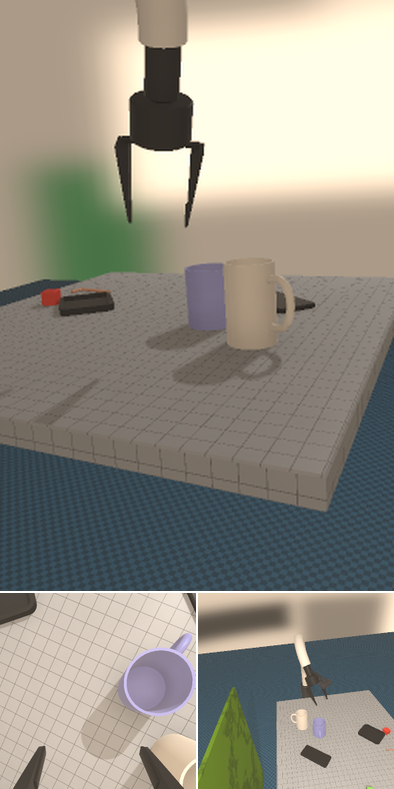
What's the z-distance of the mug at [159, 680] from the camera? 28.3 centimetres
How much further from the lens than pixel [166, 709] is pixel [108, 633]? 8.2 centimetres
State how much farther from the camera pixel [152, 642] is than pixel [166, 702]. 4.4 centimetres
